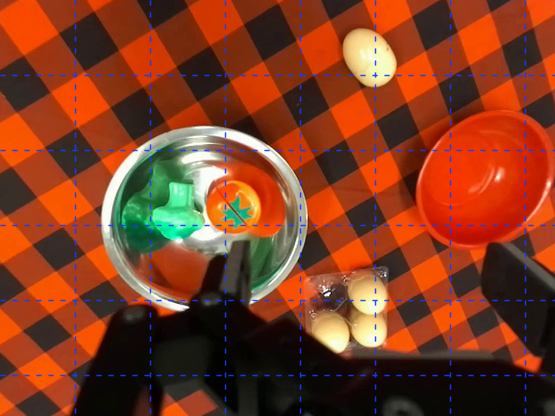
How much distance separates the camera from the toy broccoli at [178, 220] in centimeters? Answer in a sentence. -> The estimated depth of the toy broccoli at [178, 220] from the camera is 44.6 cm.
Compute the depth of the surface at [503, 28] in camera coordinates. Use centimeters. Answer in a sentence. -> The scene depth at the surface at [503, 28] is 46.2 cm.
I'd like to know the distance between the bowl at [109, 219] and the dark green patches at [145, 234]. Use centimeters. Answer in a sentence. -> distance from the bowl at [109, 219] to the dark green patches at [145, 234] is roughly 5.5 cm
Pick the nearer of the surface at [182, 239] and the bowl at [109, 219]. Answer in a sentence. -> In the comparison between the surface at [182, 239] and the bowl at [109, 219], the closer to the camera is the bowl at [109, 219].
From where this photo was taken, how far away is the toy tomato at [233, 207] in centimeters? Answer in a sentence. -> The picture puts the toy tomato at [233, 207] at a depth of 44.0 cm.
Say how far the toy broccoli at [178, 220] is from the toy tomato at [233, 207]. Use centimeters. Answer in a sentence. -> The direct distance between the toy broccoli at [178, 220] and the toy tomato at [233, 207] works out to 6.0 cm.
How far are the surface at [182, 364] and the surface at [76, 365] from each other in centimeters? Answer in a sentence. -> distance from the surface at [182, 364] to the surface at [76, 365] is roughly 51.7 cm
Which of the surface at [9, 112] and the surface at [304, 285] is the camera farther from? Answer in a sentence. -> Between the surface at [9, 112] and the surface at [304, 285], the greater distance from the camera belongs to the surface at [304, 285].
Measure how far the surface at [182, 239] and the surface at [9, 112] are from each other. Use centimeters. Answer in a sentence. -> As the crow flies, the surface at [182, 239] to the surface at [9, 112] is 21.3 cm.
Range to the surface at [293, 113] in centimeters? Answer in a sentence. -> The estimated depth of the surface at [293, 113] from the camera is 47.0 cm.
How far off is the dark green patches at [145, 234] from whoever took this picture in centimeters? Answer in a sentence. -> The picture puts the dark green patches at [145, 234] at a depth of 45.9 cm.
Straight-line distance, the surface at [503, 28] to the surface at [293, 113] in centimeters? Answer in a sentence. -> Measured in 3D, the distance from the surface at [503, 28] to the surface at [293, 113] is 24.9 cm.
